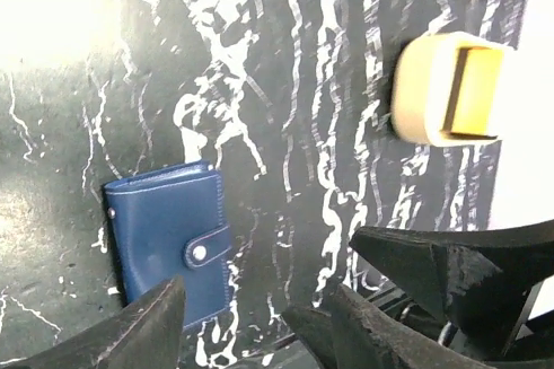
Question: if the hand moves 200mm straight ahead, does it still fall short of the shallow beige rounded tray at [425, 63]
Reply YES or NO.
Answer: YES

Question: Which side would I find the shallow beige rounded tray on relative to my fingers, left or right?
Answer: To reach the shallow beige rounded tray, the hand has to go right.

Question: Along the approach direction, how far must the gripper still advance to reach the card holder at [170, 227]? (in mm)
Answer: Moving straight along its axis, the tool tip reaches the level of the card holder after 99mm.

